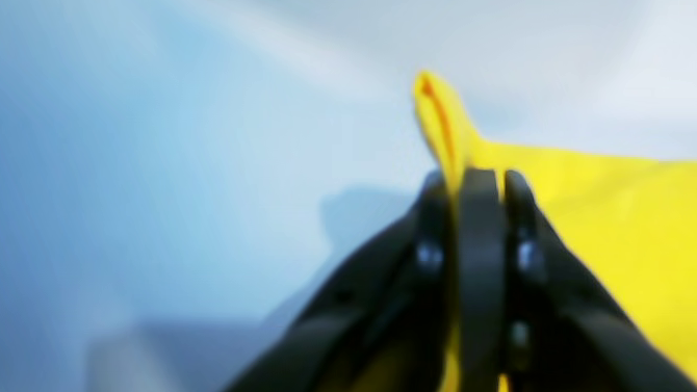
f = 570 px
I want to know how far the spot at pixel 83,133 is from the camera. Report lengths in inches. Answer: The range from the camera to the spot at pixel 83,133 is 7.4 in.
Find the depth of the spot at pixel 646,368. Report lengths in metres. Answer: Looking through the camera, the spot at pixel 646,368 is about 0.064 m away.
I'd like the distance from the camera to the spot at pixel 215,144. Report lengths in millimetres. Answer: The distance from the camera to the spot at pixel 215,144 is 179 mm.
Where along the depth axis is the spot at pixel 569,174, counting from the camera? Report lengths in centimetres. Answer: From where the picture was taken, the spot at pixel 569,174 is about 15.4 cm away.
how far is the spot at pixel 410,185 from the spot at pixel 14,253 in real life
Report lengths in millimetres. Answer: The vector from the spot at pixel 14,253 to the spot at pixel 410,185 has a length of 115 mm.
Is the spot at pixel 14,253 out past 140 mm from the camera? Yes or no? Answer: yes
